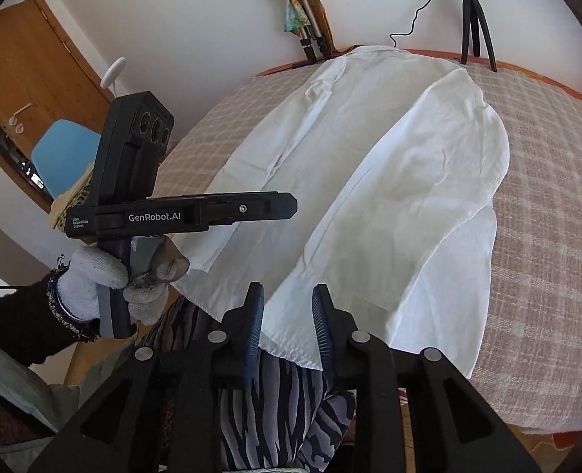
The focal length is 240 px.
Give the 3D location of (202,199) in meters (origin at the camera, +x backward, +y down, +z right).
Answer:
(-0.129, -0.021, -0.050)

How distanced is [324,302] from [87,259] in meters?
0.172

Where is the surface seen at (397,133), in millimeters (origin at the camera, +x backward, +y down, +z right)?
(-244, -120, 126)

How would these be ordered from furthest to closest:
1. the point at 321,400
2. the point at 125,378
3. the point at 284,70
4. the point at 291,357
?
the point at 284,70 → the point at 321,400 → the point at 291,357 → the point at 125,378

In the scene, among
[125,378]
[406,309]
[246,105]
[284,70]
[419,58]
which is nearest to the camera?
[125,378]

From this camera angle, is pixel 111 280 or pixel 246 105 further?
pixel 246 105

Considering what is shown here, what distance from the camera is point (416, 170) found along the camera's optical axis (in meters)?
0.208

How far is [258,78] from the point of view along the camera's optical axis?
0.633m

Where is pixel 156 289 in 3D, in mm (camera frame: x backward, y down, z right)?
(-176, 45, -112)

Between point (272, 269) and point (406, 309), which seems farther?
point (272, 269)

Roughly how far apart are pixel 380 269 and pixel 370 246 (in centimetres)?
2.4

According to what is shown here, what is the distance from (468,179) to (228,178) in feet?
0.924

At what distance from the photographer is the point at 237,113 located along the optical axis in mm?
506

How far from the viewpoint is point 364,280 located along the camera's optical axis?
0.180 meters

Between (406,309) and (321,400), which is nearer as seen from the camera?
(406,309)

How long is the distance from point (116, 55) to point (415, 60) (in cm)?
159.6

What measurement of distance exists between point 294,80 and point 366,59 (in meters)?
0.179

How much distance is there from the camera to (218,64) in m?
0.747

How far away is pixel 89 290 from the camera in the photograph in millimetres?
154

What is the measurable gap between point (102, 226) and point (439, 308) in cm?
22.7

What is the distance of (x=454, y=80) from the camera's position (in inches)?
10.06

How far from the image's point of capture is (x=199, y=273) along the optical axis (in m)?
0.261

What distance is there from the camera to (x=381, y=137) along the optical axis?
9.58 inches
